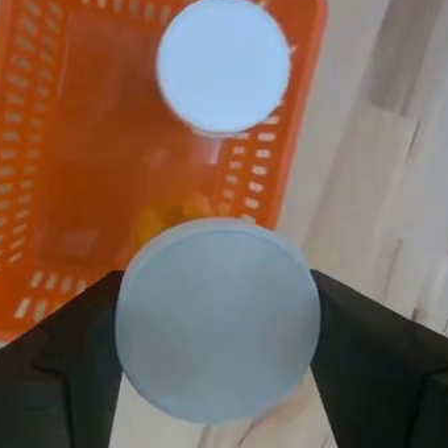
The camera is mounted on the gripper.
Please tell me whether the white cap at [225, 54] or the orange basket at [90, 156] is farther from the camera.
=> The orange basket
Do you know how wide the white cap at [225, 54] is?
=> 4.4 cm
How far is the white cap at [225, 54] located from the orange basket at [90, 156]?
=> 9.2 cm
